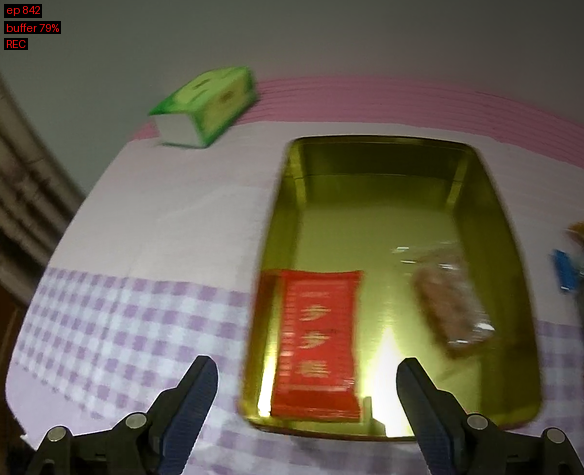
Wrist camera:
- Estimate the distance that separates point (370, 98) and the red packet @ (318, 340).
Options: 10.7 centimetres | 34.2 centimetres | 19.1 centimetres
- 34.2 centimetres
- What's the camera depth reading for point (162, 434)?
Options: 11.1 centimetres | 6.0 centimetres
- 6.0 centimetres
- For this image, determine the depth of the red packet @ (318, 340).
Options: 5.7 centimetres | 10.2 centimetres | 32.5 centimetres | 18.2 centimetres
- 18.2 centimetres
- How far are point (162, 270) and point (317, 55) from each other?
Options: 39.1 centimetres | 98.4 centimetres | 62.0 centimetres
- 39.1 centimetres
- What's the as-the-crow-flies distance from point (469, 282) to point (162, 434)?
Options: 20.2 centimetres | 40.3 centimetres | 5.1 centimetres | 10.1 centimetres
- 20.2 centimetres
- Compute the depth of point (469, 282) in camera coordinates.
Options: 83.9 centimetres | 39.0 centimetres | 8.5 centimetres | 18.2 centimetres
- 18.2 centimetres
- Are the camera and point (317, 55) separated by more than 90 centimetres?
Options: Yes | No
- No
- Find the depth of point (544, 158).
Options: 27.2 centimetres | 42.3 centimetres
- 27.2 centimetres
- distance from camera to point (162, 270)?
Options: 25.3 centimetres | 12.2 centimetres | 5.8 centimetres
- 25.3 centimetres
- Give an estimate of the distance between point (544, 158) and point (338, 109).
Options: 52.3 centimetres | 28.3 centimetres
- 28.3 centimetres
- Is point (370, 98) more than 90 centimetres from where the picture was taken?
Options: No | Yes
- No
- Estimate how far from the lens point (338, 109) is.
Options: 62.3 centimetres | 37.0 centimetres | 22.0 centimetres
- 37.0 centimetres
